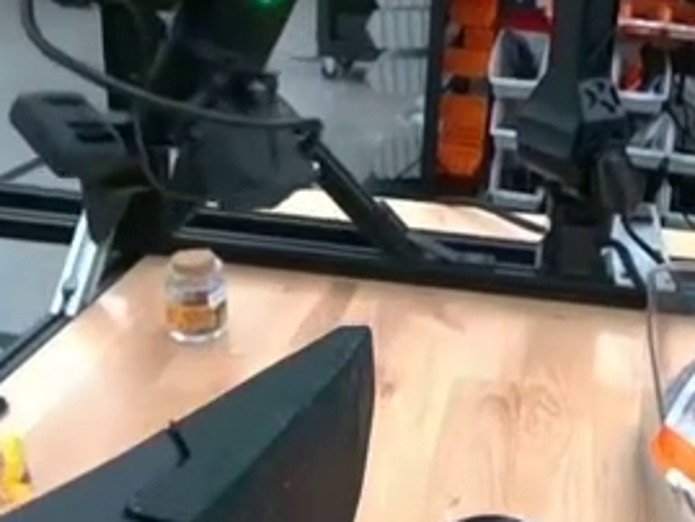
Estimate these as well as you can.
the point at (148,246) depth (from camera)	0.742 m.
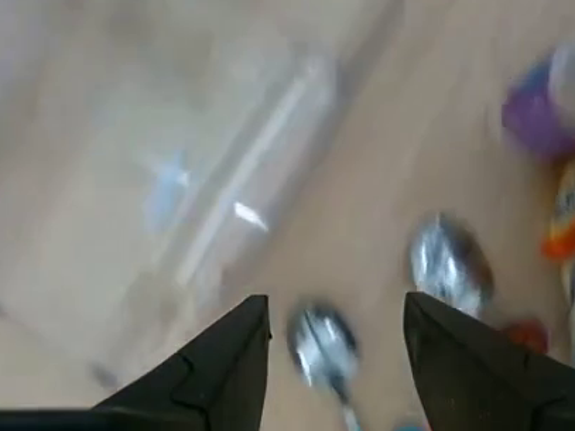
the point at (407,146) depth (from camera)	0.257 m.
